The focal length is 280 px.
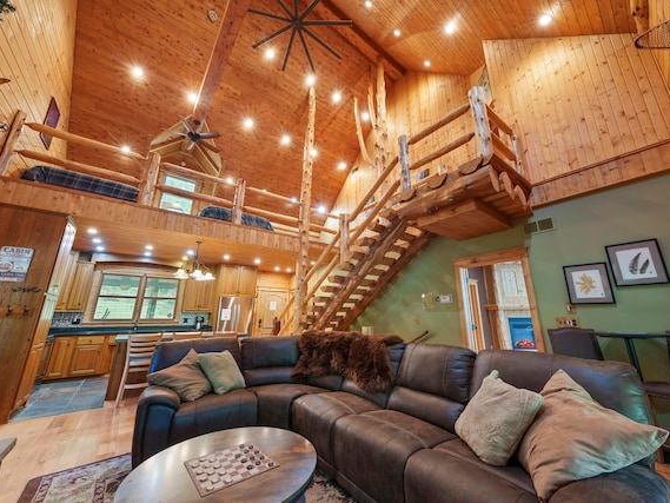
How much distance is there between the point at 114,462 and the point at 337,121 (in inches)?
327

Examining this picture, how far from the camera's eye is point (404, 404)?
2.33m

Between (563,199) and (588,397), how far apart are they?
282cm

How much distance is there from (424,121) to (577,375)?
6.26 meters

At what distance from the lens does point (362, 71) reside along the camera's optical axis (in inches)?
295

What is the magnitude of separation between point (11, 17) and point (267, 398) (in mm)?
4806

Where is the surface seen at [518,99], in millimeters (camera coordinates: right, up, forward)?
(2781, 2293, 4059)

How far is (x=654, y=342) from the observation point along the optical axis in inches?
102

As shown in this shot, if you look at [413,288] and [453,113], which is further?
[413,288]

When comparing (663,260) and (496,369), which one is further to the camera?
(663,260)

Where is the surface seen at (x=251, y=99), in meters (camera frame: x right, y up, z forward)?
(-2.13, 3.91, 7.22)

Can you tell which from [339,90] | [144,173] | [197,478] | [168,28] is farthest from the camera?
[339,90]

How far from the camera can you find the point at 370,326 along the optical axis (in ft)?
17.6

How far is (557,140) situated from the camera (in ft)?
11.4

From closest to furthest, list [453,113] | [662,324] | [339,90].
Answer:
[662,324] < [453,113] < [339,90]

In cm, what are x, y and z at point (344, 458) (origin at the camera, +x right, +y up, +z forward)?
(7, -148, 198)

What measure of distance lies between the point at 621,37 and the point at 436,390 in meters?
4.58

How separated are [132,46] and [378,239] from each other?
258 inches

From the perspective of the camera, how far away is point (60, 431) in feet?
10.2

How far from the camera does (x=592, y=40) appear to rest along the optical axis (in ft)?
11.1

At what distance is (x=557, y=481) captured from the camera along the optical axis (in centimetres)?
106

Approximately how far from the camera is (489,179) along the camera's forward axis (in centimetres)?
273

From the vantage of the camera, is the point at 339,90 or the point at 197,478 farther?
the point at 339,90
